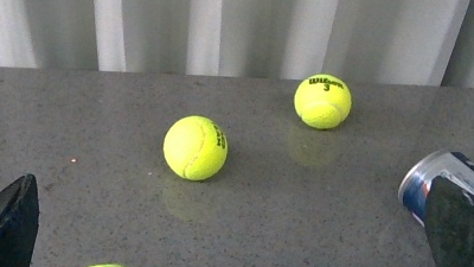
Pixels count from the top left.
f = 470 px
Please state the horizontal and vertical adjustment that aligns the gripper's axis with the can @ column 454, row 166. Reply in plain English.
Move the gripper 9 inches to the right and 7 inches down.
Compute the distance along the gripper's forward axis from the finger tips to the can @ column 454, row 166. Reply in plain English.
9 inches forward.
